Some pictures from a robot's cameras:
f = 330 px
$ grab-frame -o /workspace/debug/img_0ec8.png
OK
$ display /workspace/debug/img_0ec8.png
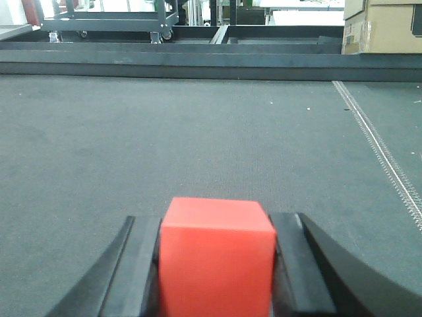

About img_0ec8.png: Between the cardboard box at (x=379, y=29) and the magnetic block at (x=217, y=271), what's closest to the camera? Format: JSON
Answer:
{"answer": "magnetic block"}
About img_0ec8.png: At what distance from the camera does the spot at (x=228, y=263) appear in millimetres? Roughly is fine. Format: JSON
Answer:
{"answer_mm": 90}
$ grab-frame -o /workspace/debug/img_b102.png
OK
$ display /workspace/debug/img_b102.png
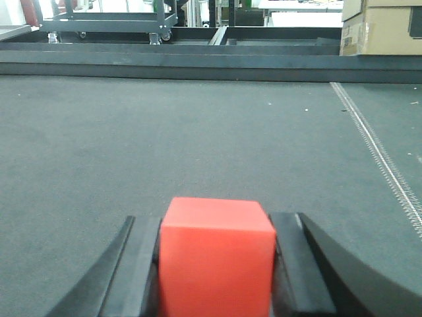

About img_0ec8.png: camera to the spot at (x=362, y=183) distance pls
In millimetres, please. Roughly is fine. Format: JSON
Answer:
{"answer_mm": 541}
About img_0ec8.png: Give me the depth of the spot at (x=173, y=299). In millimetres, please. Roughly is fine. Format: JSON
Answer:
{"answer_mm": 92}
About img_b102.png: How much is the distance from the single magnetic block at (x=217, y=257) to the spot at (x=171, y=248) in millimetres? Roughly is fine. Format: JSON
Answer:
{"answer_mm": 13}
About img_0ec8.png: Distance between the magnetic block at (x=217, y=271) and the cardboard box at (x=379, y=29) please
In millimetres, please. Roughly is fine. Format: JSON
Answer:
{"answer_mm": 964}
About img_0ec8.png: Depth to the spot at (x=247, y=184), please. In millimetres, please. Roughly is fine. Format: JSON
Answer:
{"answer_mm": 546}
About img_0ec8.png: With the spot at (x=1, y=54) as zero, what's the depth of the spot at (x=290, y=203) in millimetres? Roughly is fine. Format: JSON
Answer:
{"answer_mm": -536}
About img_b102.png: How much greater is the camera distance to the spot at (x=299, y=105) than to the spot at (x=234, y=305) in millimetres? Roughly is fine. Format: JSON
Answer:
{"answer_mm": 748}
